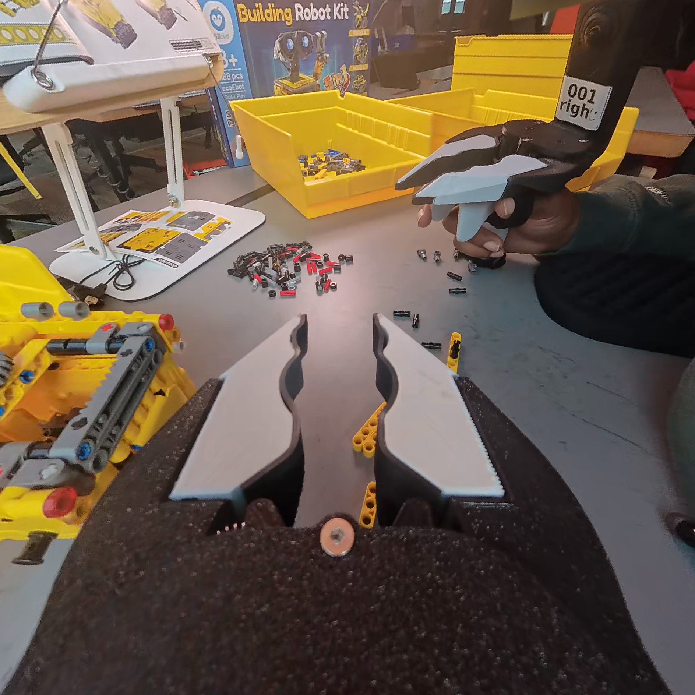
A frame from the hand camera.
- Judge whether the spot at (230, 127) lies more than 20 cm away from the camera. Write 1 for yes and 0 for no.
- 1
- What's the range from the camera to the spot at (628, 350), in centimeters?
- Roughly 25 cm from the viewpoint.
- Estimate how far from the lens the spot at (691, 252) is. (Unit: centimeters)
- The camera is 29 cm from the spot at (691, 252).
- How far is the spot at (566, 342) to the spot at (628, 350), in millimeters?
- ~47 mm
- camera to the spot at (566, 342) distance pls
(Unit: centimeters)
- I'd estimate 25 cm.
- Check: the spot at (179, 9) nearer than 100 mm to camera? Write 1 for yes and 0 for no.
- 0
